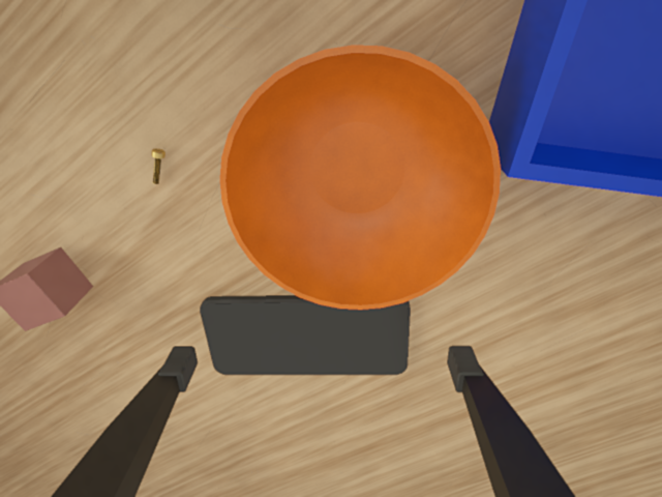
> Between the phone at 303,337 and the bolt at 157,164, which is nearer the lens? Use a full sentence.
Looking at the bolt at 157,164 and the phone at 303,337, the camera sits closer to the bolt.
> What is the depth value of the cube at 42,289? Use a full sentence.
Judging by eye, the cube at 42,289 is 10.6 inches from the camera.
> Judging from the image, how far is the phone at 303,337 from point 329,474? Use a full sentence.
The actual distance between the phone at 303,337 and point 329,474 is close to 6.9 inches.
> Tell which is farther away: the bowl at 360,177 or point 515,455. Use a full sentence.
Depth comparison of the bowl at 360,177 and point 515,455: the farther is the bowl at 360,177.
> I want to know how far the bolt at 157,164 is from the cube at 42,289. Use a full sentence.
The distance from the bolt at 157,164 to the cube at 42,289 is 4.3 inches.
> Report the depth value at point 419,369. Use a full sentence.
From the viewpoint of this photo, point 419,369 is 13.1 inches away.
